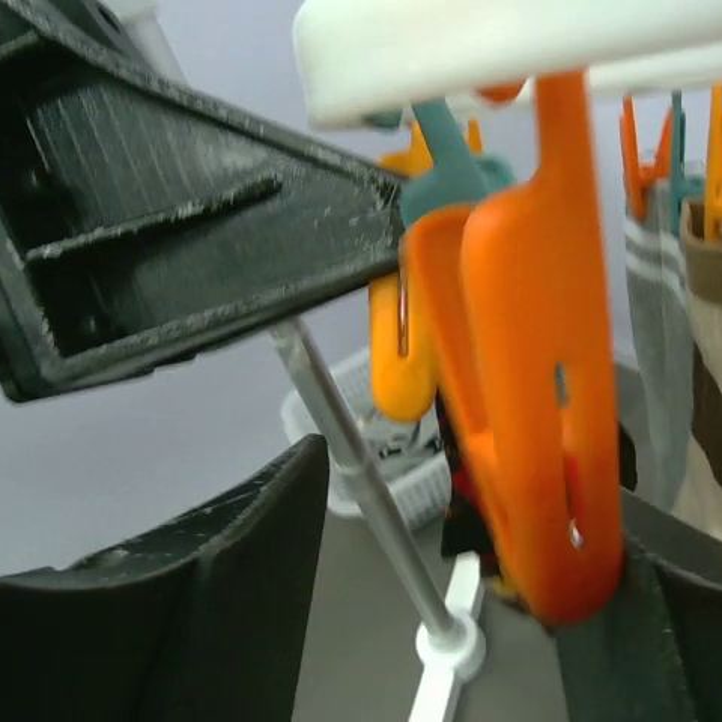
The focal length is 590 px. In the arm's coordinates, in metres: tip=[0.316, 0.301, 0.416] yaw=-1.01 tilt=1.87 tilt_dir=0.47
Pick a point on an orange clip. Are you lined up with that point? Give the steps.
Orange clip: at (507, 271)
Going straight down, the gripper lands at: (430, 446)
Error right in the image ≈ 0.029 m
Error up in the image ≈ -0.055 m, ignoring height (the point only appears above the landing spot because of the viewpoint)
Image right, in the arm's axes = (cos(yaw), sin(yaw)) = (cos(-1.01), sin(-1.01)) = (0.532, -0.847)
Image up, in the arm's axes = (-sin(yaw), cos(yaw)) = (0.847, 0.532)
Move = error right × image right + error up × image up = 0.029 × (0.532, -0.847) + (-0.055) × (0.847, 0.532) = (-0.031, -0.054) m
Target = tip + move = (0.316, 0.301) + (-0.031, -0.054) = (0.285, 0.247) m
Length of the move = √((-0.031)² + (-0.054)²) = 0.062 m
Lined up (within 0.02 m)? 0.062 ≥ 0.02, so no
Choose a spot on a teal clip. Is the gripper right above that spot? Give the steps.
Teal clip: at (683, 187)
Going straight down, the gripper lands at: (430, 446)
Error right in the image ≈ 0.108 m
Error up in the image ≈ 0.129 m
Image right, in the arm's axes = (cos(yaw), sin(yaw)) = (cos(-1.01), sin(-1.01)) = (0.532, -0.847)
Image up, in the arm's axes = (-sin(yaw), cos(yaw)) = (0.847, 0.532)
Move = error right × image right + error up × image up = 0.108 × (0.532, -0.847) + 0.129 × (0.847, 0.532) = (0.167, -0.023) m
Target = tip + move = (0.316, 0.301) + (0.167, -0.023) = (0.483, 0.278) m
Length of the move = √(0.167² + (-0.023)²) = 0.169 m
Lined up (within 0.02 m)? 0.169 ≥ 0.02, so no
